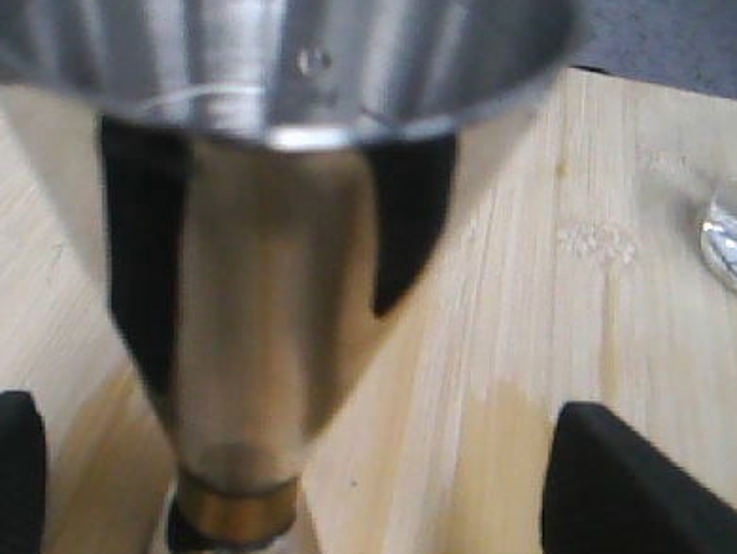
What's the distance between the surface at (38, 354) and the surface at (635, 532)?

About 0.129 m.

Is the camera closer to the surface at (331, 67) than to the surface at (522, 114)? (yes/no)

No.

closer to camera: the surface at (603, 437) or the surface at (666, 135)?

The surface at (603, 437).

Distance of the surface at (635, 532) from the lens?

About 0.092 m.

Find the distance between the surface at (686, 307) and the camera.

About 0.222 m.

